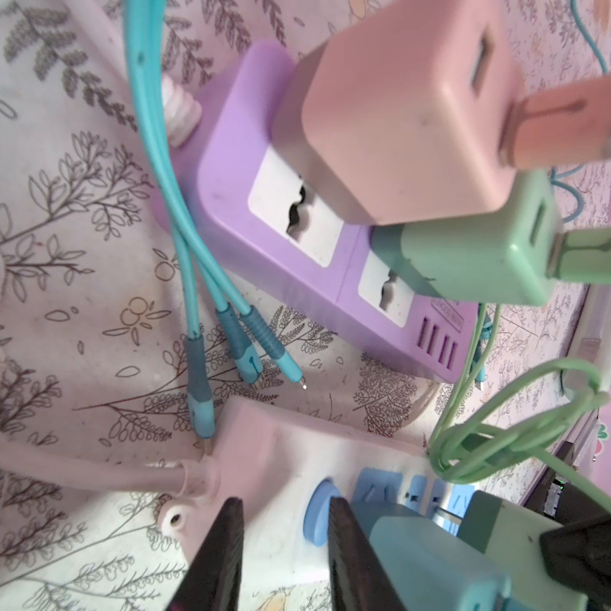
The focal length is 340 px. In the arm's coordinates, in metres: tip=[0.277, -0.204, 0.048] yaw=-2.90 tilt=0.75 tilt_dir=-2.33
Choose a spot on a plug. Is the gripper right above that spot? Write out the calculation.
Plug: pixel (389, 121)
Spot straight below the gripper: (264, 501)
Offset right in the picture ≈ 0.002 m
Offset up in the picture ≈ 0.088 m
Picture right, in the arm's axes = (cos(yaw), sin(yaw)) = (cos(-2.90), sin(-2.90)) = (-0.971, -0.239)
Picture up, in the arm's axes = (-sin(yaw), cos(yaw)) = (0.239, -0.971)
Move = offset right × picture right + offset up × picture up = 0.002 × (-0.971, -0.239) + 0.088 × (0.239, -0.971) = (0.019, -0.086) m
Goal = tip + move = (0.277, -0.204) + (0.019, -0.086) = (0.296, -0.290) m
Distance to move = √(0.019² + (-0.086)²) = 0.088 m
Lined up (within 0.02 m)? 0.088 ≥ 0.02, so no
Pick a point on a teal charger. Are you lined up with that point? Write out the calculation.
Teal charger: pixel (481, 257)
Spot straight below the gripper: (264, 501)
Offset right in the picture ≈ 0.045 m
Offset up in the picture ≈ 0.066 m
Picture right, in the arm's axes = (cos(yaw), sin(yaw)) = (cos(-2.90), sin(-2.90)) = (-0.971, -0.239)
Picture up, in the arm's axes = (-sin(yaw), cos(yaw)) = (0.239, -0.971)
Move = offset right × picture right + offset up × picture up = 0.045 × (-0.971, -0.239) + 0.066 × (0.239, -0.971) = (-0.028, -0.075) m
Goal = tip + move = (0.277, -0.204) + (-0.028, -0.075) = (0.249, -0.279) m
Distance to move = √((-0.028)² + (-0.075)²) = 0.080 m
Lined up (within 0.02 m)? 0.080 ≥ 0.02, so no
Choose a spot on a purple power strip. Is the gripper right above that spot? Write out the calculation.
Purple power strip: pixel (219, 160)
Spot straight below the gripper: (264, 501)
Offset right in the picture ≈ -0.016 m
Offset up in the picture ≈ 0.087 m
Picture right, in the arm's axes = (cos(yaw), sin(yaw)) = (cos(-2.90), sin(-2.90)) = (-0.971, -0.239)
Picture up, in the arm's axes = (-sin(yaw), cos(yaw)) = (0.239, -0.971)
Move = offset right × picture right + offset up × picture up = -0.016 × (-0.971, -0.239) + 0.087 × (0.239, -0.971) = (0.036, -0.081) m
Goal = tip + move = (0.277, -0.204) + (0.036, -0.081) = (0.313, -0.285) m
Distance to move = √(0.036² + (-0.081)²) = 0.089 m
Lined up (within 0.02 m)? 0.089 ≥ 0.02, so no
